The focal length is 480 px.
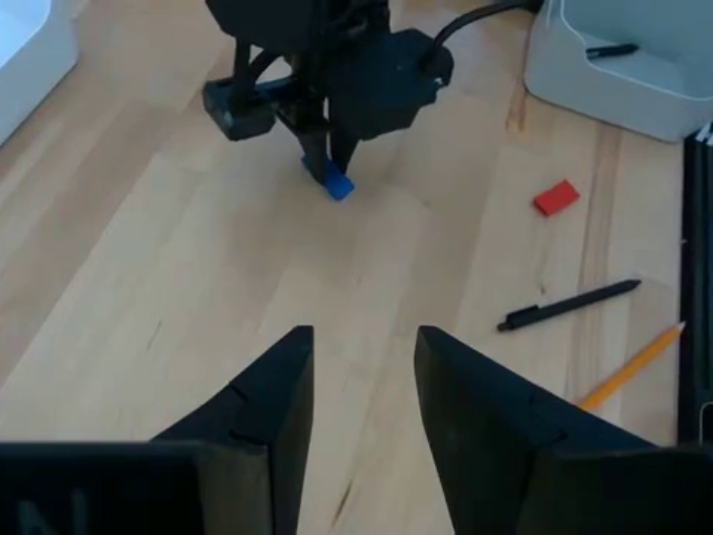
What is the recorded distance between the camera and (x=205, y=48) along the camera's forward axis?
0.46 m

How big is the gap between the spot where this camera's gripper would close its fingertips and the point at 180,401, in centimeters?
25.3

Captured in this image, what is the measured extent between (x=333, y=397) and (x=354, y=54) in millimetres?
231

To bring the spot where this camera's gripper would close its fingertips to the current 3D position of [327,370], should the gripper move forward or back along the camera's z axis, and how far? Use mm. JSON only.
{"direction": "forward", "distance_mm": 240}

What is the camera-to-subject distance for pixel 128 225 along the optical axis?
0.36m

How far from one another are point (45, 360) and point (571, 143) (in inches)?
19.73

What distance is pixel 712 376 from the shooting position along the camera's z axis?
40.8 centimetres

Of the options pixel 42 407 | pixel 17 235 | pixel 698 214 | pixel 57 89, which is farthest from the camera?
pixel 698 214

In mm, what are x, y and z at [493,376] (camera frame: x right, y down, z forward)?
(23, 18, 83)

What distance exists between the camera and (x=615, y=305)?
0.43 m

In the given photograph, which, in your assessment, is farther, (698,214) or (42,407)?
(698,214)

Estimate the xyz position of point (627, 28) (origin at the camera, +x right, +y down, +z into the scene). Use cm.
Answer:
(29.9, -26.5, 55.6)

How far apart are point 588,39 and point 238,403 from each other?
24.91 inches

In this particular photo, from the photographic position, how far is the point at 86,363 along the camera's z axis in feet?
1.04

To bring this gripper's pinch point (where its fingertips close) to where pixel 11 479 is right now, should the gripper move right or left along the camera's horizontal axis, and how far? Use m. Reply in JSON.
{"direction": "left", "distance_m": 0.027}

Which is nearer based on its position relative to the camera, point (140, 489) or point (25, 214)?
point (140, 489)

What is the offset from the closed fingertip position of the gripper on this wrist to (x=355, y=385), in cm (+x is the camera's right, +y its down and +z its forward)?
(-0.3, 6.6, 24.0)

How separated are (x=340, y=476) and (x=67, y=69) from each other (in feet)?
1.34

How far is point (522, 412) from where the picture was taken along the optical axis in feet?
0.23

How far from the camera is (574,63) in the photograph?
1.529ft

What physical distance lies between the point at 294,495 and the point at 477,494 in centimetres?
3.2

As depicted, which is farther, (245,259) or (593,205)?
(593,205)

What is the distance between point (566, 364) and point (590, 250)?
115mm

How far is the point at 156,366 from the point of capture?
32.6 centimetres

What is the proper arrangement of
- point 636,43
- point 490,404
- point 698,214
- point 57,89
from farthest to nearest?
point 636,43
point 698,214
point 57,89
point 490,404

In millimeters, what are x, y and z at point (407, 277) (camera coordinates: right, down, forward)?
(41, 8, 396)

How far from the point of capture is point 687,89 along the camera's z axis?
0.55 metres
